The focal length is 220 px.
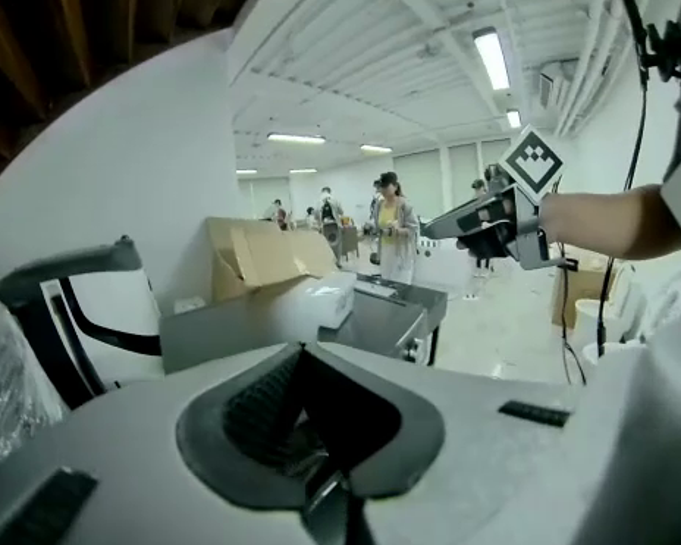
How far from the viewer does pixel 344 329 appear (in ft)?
1.696

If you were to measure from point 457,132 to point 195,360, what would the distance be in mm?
5780

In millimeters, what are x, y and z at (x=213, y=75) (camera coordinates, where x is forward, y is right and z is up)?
(940, -783, 1278)

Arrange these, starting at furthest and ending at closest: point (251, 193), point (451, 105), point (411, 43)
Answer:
point (251, 193), point (451, 105), point (411, 43)

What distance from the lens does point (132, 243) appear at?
2.272 feet

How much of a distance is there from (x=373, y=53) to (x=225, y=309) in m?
2.537

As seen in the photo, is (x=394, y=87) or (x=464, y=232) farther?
(x=394, y=87)

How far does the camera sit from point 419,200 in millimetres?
5735

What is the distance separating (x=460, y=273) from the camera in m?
3.311

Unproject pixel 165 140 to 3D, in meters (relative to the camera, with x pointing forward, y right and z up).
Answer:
(0.861, -0.974, 0.734)

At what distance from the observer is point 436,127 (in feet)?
13.093

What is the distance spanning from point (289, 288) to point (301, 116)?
3324mm

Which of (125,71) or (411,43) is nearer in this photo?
(125,71)

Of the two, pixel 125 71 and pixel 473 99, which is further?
pixel 473 99

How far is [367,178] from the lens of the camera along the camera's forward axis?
18.347 ft

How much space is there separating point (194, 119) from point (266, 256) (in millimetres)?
1024

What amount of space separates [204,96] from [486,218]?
1.604 metres

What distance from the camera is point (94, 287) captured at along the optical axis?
47.5cm

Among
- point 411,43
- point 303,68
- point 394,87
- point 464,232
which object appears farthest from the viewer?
point 394,87

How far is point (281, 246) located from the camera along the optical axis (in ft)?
3.153

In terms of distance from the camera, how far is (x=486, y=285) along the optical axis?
10.661 feet

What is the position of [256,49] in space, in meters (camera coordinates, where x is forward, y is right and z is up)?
(1.035, -0.541, 1.606)

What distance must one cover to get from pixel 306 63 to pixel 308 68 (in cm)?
8.8
